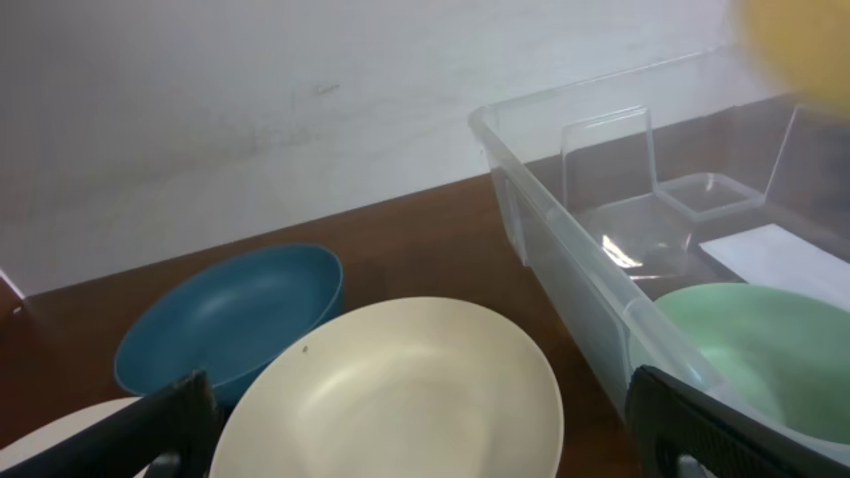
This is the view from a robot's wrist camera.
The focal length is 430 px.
Check: the round cream shallow bowl near (412,392) lies to the left of the end effector? Write 1 for yes and 0 for no. -> 1
For this image, determine the depth of the mint green bowl near (768,333). (in cm) Roughly is fine. -> roughly 25 centimetres
Is it a move to the right to line the TCP up with the mint green bowl near (768,333)? Write 1 for yes and 0 for no. -> 1
